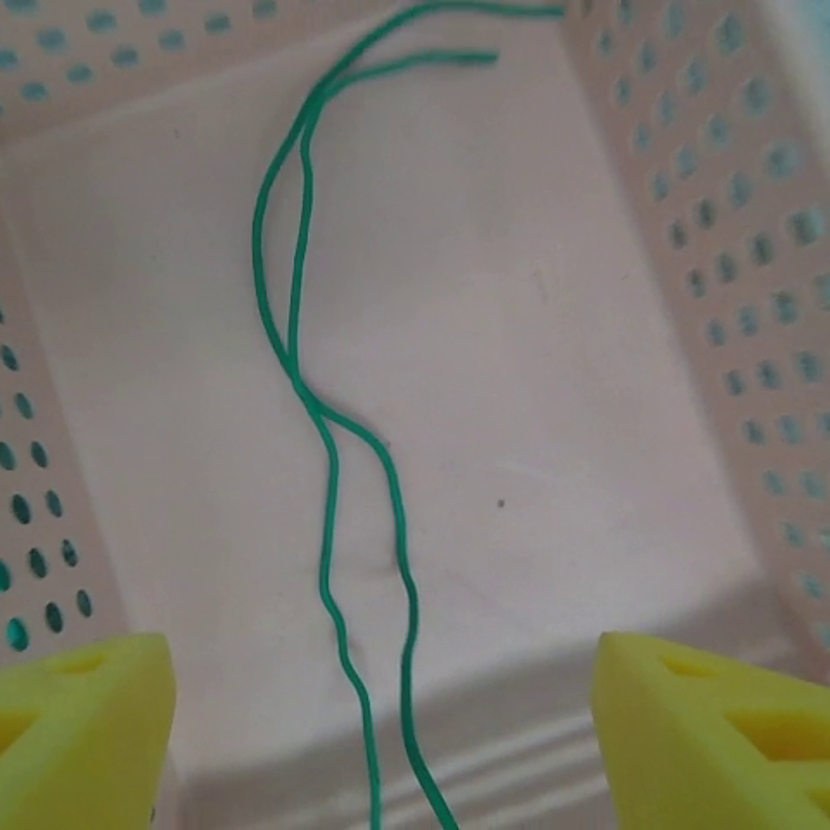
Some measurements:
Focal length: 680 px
What is the remaining forward travel for the fingers to reach the white perforated plastic basket at pixel 83,457? I need it in cm. A rough figure will do. Don't use digits. twelve centimetres
How far do I shift left or right to line up with the white perforated plastic basket at pixel 83,457? I need it in cm. A rough figure will do. Don't use digits. left: nine centimetres
